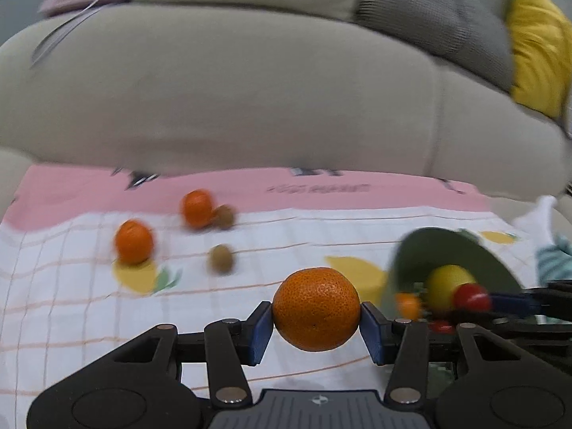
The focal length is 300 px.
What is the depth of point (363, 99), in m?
0.487
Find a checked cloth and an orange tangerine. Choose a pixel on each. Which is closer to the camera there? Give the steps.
Checked cloth: at (79, 311), depth ≈ 21.1 cm
Orange tangerine: at (316, 309), depth ≈ 13.1 cm
Depths: 13.1 < 21.1
Closer to the camera: orange tangerine
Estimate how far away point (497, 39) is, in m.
0.530
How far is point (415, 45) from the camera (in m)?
0.523
